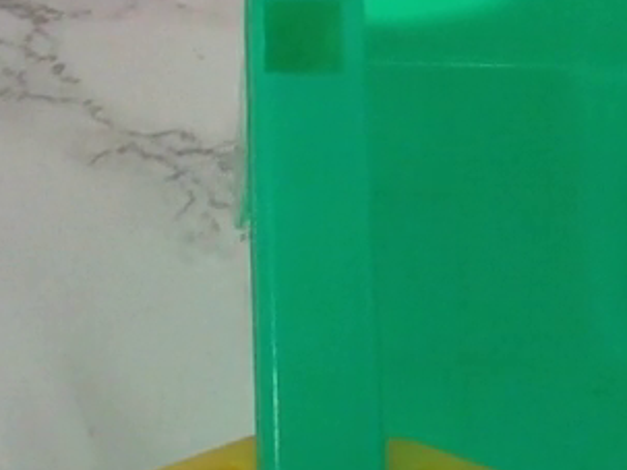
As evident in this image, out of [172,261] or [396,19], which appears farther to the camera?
[172,261]

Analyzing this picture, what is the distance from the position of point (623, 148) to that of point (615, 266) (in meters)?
0.022

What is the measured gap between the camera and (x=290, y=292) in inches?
2.67

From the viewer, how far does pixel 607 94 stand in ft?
0.495

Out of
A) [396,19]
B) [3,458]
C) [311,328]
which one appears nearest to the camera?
[311,328]

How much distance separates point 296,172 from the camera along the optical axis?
6.9 cm

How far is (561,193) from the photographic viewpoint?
148mm

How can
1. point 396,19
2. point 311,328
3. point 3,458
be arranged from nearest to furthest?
point 311,328, point 396,19, point 3,458

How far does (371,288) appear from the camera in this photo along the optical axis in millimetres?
68

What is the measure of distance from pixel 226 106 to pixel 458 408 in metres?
0.086

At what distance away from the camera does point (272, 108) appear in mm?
70

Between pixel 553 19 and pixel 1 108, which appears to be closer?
pixel 553 19

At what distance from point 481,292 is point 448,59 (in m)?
0.043

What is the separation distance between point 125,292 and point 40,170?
34 millimetres

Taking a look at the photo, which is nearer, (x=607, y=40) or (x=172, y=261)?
(x=607, y=40)

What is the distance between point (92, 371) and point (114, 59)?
71 mm

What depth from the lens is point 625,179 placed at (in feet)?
0.490

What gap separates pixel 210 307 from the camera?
179 mm

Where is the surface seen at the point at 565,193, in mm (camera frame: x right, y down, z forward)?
(46, -8, 148)

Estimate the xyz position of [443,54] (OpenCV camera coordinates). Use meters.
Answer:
(0.023, -0.032, 0.145)

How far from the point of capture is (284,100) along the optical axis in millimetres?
70

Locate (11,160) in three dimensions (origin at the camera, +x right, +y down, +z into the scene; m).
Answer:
(-0.068, -0.017, 0.183)

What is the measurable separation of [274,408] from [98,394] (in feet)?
0.393
